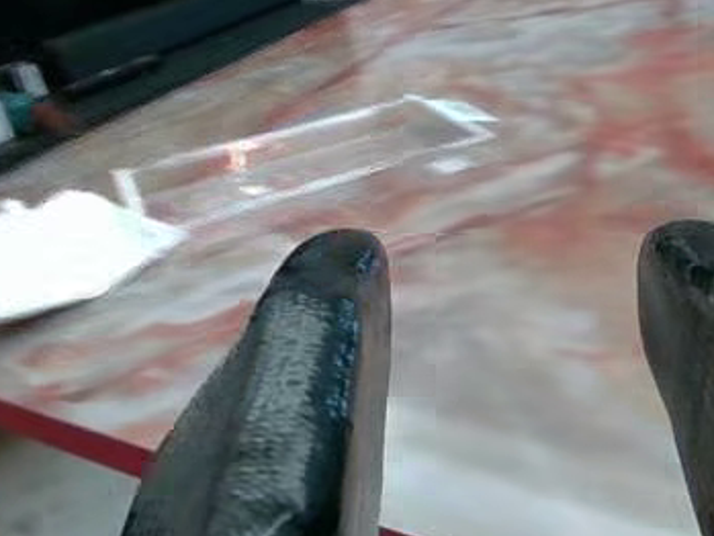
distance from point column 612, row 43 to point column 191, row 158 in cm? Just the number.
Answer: 30.1
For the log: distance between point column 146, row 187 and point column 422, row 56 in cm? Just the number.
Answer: 26.4
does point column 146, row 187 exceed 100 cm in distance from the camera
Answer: no
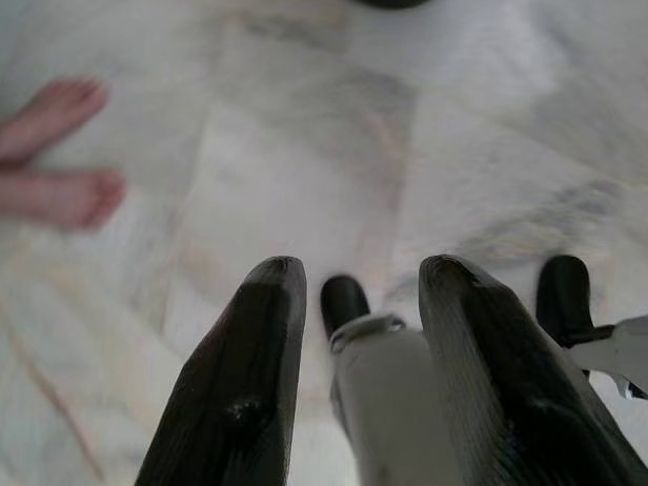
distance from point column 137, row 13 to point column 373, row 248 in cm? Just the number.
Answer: 63.3
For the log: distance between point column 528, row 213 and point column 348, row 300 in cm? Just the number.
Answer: 30.4
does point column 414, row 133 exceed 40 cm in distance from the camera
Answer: yes
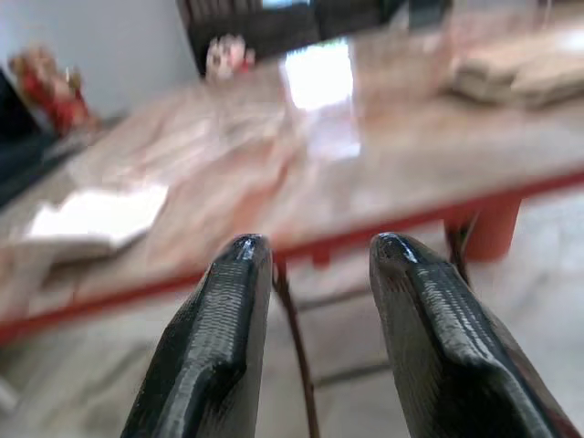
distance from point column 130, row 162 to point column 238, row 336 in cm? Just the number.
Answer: 47.8
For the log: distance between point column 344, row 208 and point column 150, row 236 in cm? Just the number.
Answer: 14.9
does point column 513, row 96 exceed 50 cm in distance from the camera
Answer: no
